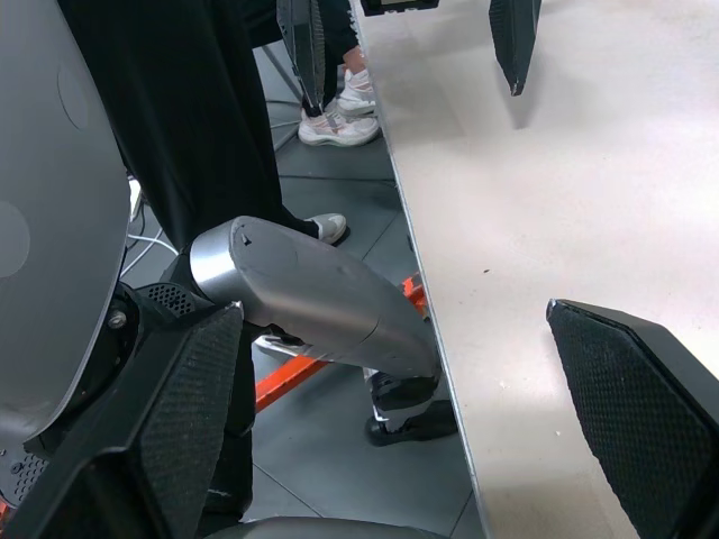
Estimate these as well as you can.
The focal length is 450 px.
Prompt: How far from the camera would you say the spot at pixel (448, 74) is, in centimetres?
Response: About 20.4cm.

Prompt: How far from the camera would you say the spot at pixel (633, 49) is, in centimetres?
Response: About 18.6cm.

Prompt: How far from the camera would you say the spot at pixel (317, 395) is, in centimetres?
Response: About 97.3cm.

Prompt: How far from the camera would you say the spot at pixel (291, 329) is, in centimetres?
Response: About 37.3cm.

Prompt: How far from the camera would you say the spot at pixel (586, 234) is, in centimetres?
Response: About 13.5cm.

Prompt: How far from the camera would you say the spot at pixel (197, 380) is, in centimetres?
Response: About 7.5cm.

